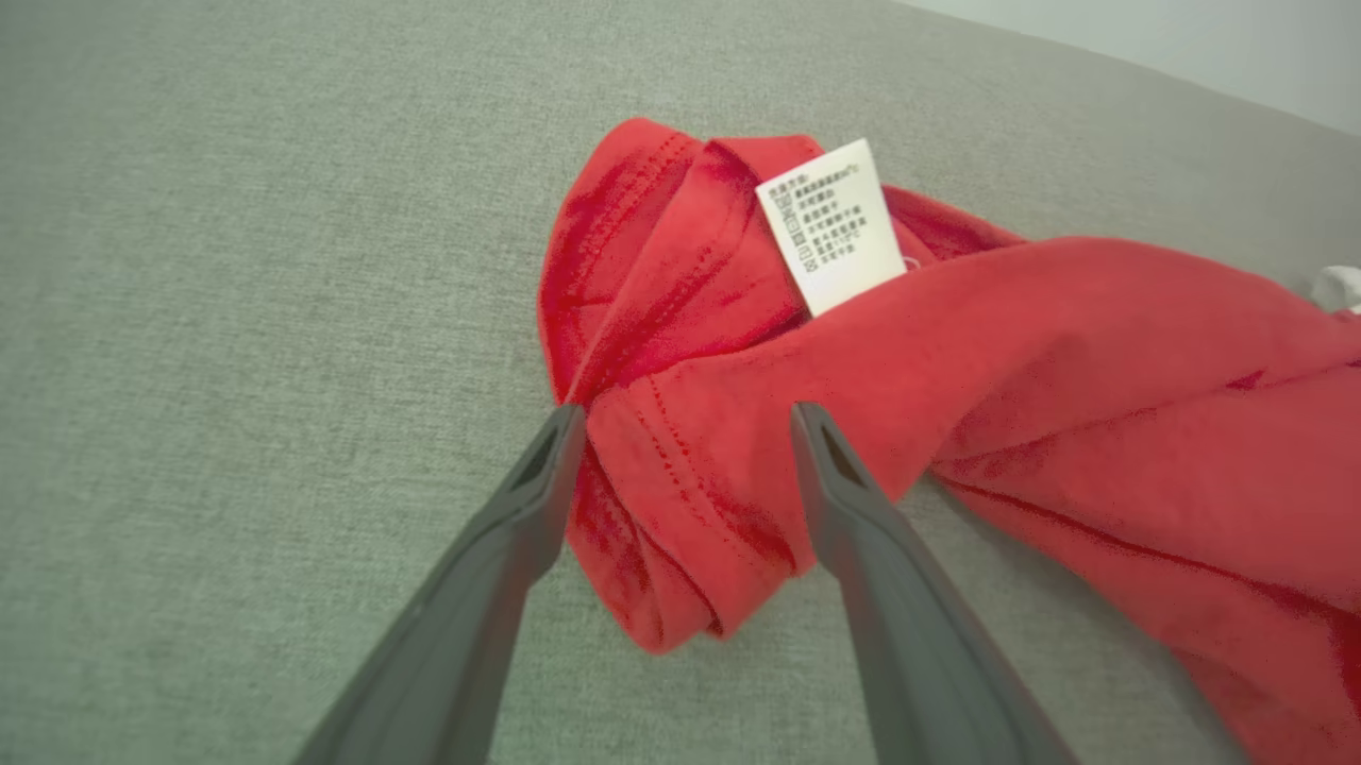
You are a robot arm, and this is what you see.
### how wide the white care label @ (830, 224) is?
26 mm

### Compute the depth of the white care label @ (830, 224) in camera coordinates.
118 mm

